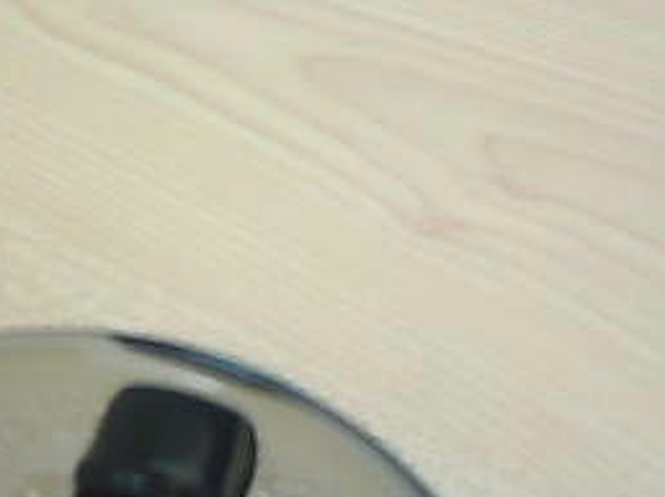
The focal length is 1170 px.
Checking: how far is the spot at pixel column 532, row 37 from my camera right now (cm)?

approximately 29.8 centimetres

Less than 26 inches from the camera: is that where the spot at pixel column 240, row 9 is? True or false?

true

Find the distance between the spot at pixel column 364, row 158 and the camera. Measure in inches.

approximately 9.9 inches

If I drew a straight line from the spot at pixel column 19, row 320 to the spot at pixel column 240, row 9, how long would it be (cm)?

approximately 12.5 centimetres

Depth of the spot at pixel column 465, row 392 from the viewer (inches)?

approximately 7.9 inches

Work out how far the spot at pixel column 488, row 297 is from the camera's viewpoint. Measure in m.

approximately 0.220 metres

